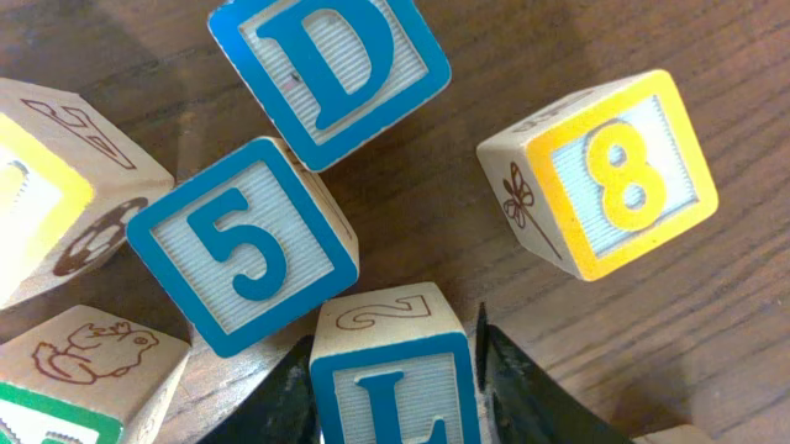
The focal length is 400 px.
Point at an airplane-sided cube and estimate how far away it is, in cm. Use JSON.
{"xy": [390, 364], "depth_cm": 7.1}
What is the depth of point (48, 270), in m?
0.071
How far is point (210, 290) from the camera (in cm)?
6.8
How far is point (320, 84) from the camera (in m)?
0.065
